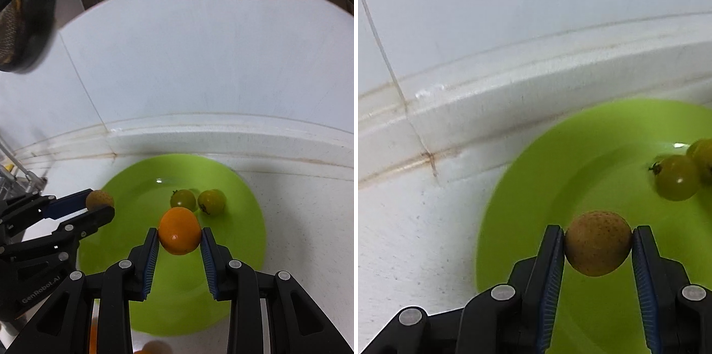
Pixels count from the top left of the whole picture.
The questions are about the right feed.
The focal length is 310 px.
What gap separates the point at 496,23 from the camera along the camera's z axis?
174mm

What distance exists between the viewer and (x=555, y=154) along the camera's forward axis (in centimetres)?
19.1

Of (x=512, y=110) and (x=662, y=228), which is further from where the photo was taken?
(x=512, y=110)

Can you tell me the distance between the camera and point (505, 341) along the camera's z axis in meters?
0.067

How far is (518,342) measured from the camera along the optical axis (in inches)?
2.62

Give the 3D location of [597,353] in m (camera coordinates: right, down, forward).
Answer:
(0.026, 0.087, 0.133)

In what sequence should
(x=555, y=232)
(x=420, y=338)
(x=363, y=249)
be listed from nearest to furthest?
(x=420, y=338) < (x=555, y=232) < (x=363, y=249)

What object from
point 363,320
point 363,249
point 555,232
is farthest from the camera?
point 363,249

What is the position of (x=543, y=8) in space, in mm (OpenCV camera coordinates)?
(2, -104, 174)

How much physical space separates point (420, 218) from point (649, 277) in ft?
0.523

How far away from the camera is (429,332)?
0.070 m

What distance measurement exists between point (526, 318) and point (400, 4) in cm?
16.6

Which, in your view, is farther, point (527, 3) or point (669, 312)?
point (527, 3)

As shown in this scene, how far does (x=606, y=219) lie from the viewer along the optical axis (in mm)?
107

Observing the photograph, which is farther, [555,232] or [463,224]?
[463,224]

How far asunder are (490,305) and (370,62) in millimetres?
165

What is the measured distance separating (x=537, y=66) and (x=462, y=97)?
5.4cm

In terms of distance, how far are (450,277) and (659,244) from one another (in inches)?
4.80

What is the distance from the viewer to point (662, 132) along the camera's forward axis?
0.197 m

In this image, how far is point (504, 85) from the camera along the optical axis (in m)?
0.199

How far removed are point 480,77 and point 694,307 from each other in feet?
0.600

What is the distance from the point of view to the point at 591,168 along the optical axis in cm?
19.1

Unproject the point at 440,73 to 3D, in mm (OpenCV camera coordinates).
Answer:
(-64, -66, 191)
